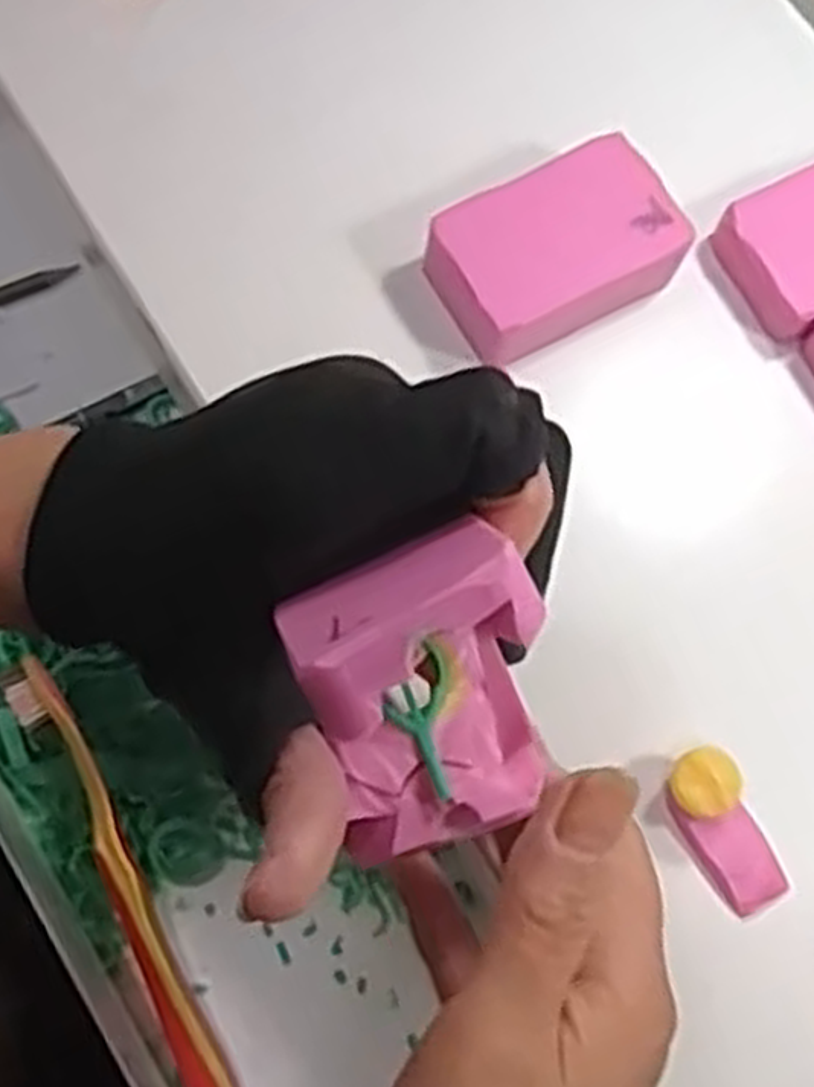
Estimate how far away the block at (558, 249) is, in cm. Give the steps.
Edge pixels: (441, 302), (668, 191)
True size: about 7.9 cm
Apparent size = sqrt((668 - 441)^2 + (302 - 191)^2) = 253 px
Focal length: about 1210 px
Distance = focal length * true size / apparent size = 1210 * 7.9 / 253 = 37.8 cm
